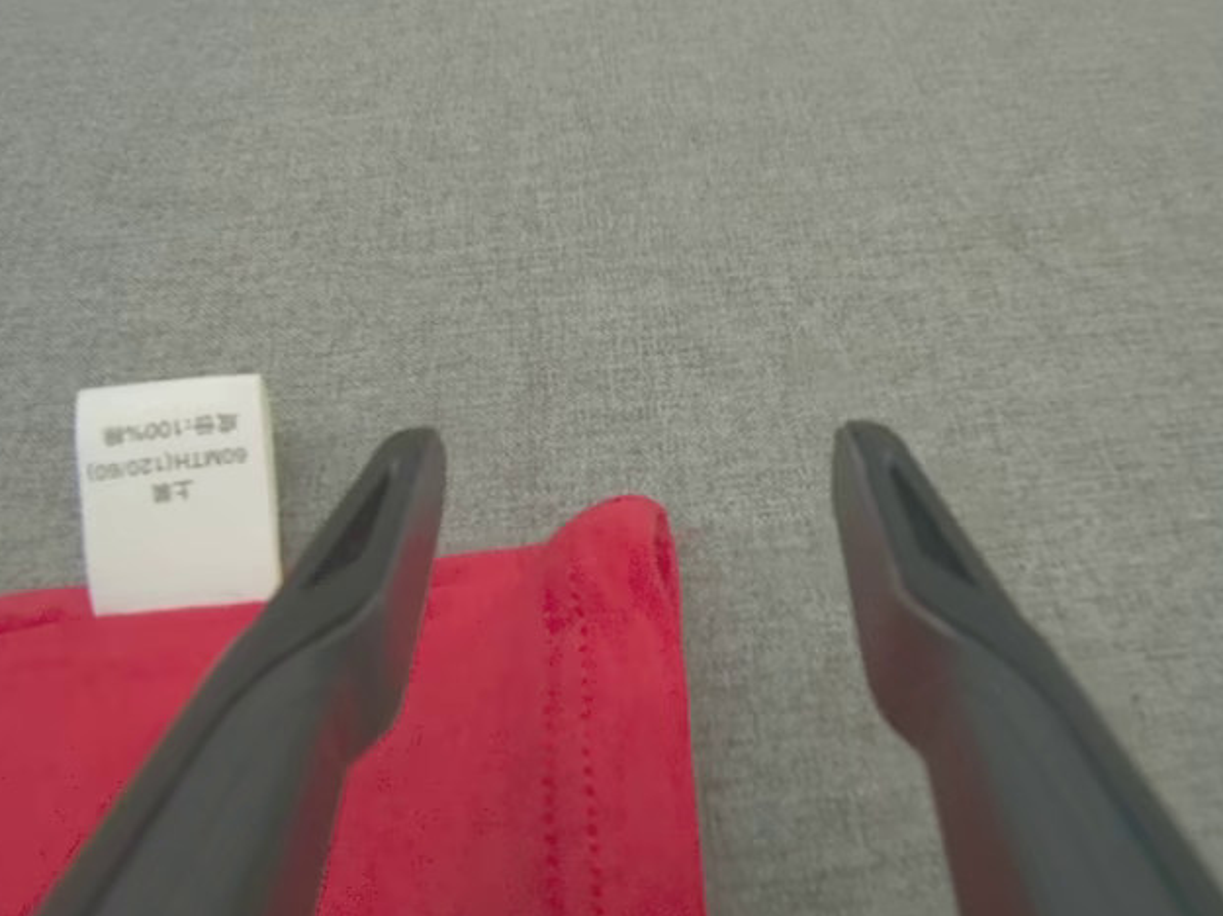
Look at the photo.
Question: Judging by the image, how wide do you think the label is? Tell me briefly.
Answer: The label is roughly 2.6 cm across.

